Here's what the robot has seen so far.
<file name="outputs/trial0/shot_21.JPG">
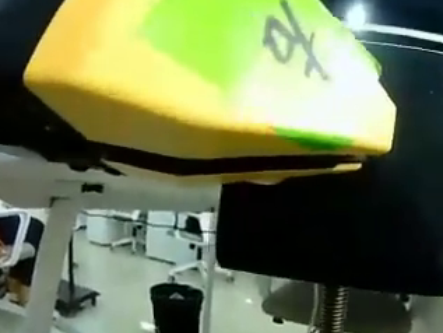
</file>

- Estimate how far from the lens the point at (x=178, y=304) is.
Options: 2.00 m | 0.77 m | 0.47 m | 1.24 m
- 1.24 m
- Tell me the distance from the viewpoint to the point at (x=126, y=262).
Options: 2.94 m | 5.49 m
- 2.94 m
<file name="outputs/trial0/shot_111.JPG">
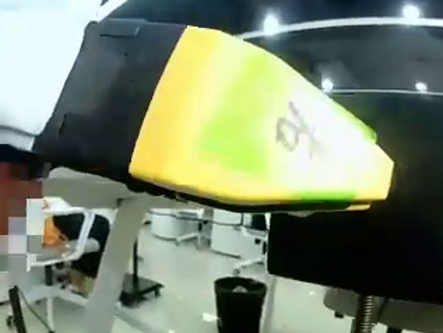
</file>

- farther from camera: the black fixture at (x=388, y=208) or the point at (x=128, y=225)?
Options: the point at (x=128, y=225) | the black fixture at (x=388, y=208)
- the point at (x=128, y=225)
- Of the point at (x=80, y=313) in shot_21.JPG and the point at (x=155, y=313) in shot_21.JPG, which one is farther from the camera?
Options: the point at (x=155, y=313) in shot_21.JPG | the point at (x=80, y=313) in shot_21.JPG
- the point at (x=80, y=313) in shot_21.JPG
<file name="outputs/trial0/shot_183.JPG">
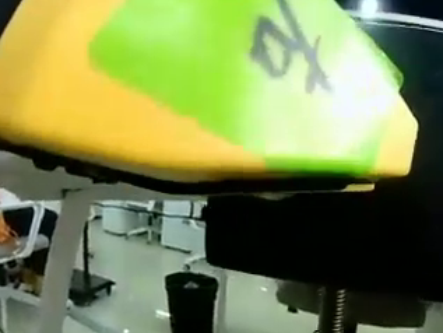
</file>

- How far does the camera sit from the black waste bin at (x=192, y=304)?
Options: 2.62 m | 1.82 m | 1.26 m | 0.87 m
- 1.26 m
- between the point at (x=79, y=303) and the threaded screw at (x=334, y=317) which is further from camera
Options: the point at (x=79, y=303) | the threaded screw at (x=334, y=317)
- the point at (x=79, y=303)
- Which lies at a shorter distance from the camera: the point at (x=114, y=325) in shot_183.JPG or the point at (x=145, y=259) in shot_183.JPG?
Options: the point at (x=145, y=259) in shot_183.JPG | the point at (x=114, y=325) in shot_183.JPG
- the point at (x=114, y=325) in shot_183.JPG
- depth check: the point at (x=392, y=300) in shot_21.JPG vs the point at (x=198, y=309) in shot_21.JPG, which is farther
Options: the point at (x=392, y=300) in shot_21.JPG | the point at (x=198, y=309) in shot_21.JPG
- the point at (x=198, y=309) in shot_21.JPG
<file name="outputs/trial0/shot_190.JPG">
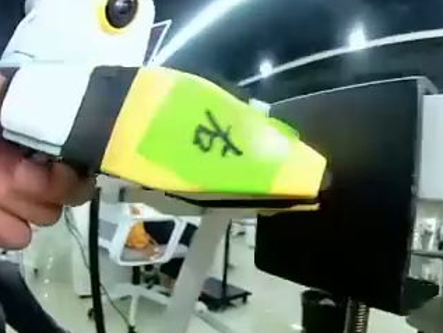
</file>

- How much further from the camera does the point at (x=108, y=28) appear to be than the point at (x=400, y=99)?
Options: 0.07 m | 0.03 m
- 0.07 m
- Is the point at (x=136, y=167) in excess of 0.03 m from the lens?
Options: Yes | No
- Yes
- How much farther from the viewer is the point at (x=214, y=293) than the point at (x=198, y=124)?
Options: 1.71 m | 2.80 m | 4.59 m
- 1.71 m
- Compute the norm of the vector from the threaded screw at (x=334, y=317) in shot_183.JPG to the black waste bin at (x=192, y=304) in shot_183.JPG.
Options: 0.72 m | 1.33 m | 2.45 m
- 1.33 m
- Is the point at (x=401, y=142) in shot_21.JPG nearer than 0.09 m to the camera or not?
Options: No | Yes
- Yes
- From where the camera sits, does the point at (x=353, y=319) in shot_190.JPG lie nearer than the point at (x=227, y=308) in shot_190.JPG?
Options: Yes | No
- Yes
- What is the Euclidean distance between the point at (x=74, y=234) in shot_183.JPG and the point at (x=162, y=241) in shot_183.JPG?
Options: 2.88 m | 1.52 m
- 2.88 m
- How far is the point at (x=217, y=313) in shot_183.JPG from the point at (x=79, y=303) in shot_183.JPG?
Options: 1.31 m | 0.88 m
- 0.88 m
